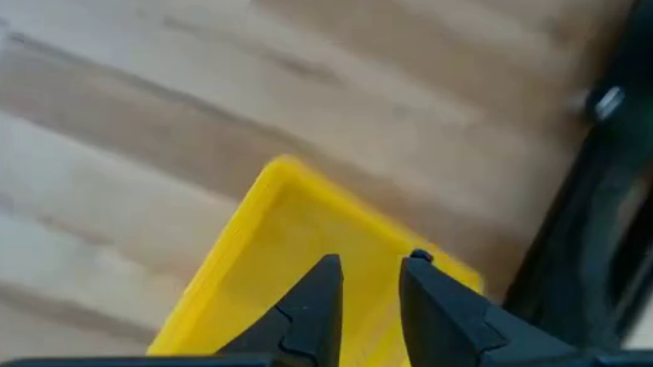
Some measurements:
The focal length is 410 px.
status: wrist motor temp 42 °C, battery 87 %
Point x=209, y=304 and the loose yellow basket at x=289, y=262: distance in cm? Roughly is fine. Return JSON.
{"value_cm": 5}

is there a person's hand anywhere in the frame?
No, there's no hand in view.

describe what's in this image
A blurry wrist-camera view shows two dark gripper fingers over a bright yellow plastic container on a light wood-grain surface, with a black object at the right edge.

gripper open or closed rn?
Open.

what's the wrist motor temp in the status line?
The wrist motor temp is 42 °C.

